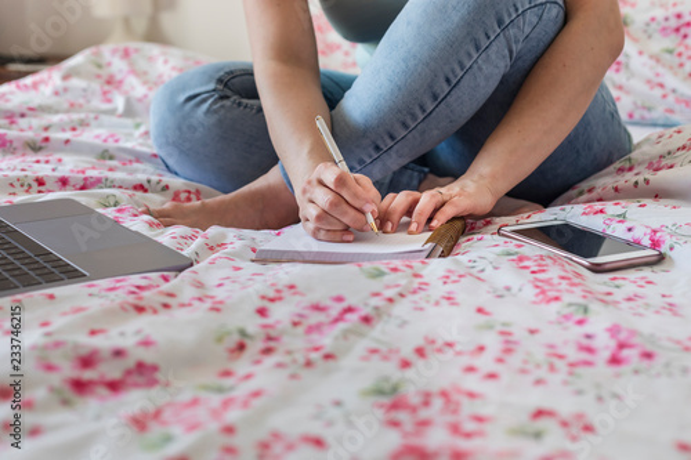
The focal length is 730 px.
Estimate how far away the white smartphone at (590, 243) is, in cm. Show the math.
Edges: (498, 229), (662, 258)
Actual span parallel to the image plane ≈ 17.1 cm
Apparent span = √((662 − 498)² + (258 − 229)²) = 167 px
Depth = focal length × actual span ÷ apparent span = 730 × 17.1 ÷ 167 = 74.7 cm
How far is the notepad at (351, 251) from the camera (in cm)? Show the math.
Edges: (256, 250), (460, 238)
Actual span parallel to the image plane ≈ 20.5 cm
Apparent span = √((460 − 256)² + (250 − 238)²) = 204 px
Depth = focal length × actual span ÷ apparent span = 730 × 20.5 ÷ 204 = 73.4 cm
